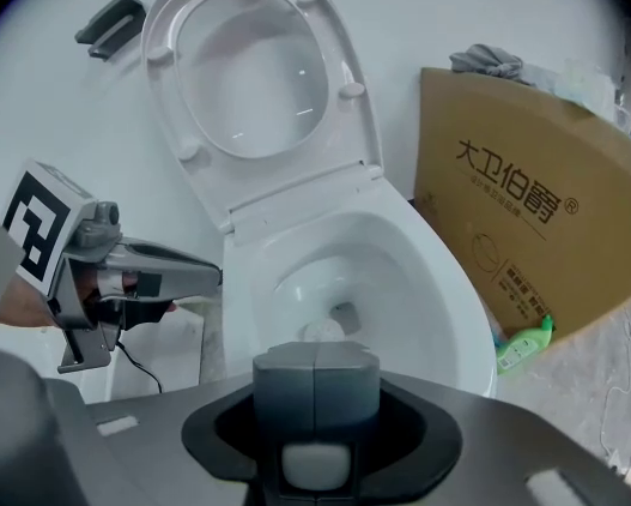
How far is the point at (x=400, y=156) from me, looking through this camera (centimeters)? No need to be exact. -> About 67 centimeters from the camera.
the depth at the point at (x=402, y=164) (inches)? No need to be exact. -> 28 inches or so.
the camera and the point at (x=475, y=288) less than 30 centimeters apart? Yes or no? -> no
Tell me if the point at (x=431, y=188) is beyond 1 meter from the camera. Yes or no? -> no
